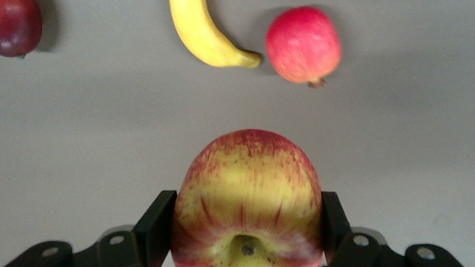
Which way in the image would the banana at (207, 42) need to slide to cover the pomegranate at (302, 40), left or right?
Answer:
right
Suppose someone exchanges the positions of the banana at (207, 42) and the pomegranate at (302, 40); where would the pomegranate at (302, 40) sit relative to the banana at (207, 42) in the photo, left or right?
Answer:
left
